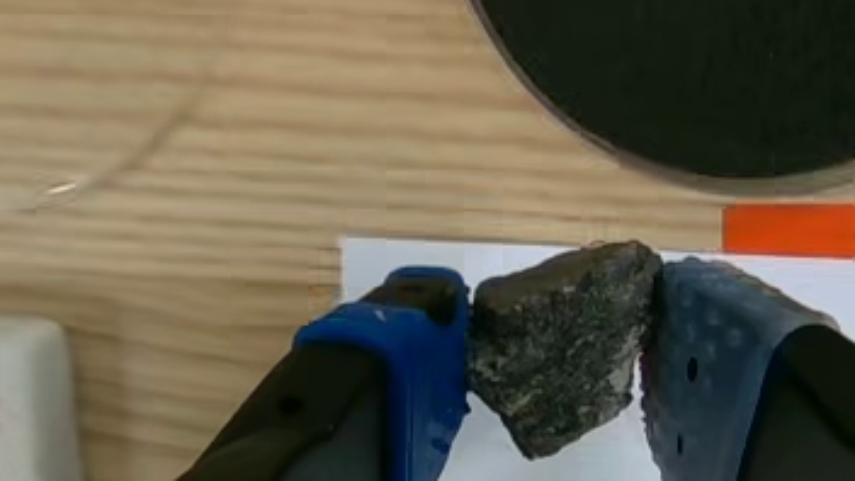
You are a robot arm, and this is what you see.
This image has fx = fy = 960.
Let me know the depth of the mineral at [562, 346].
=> 5.5 in
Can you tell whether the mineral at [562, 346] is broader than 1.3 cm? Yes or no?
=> Yes
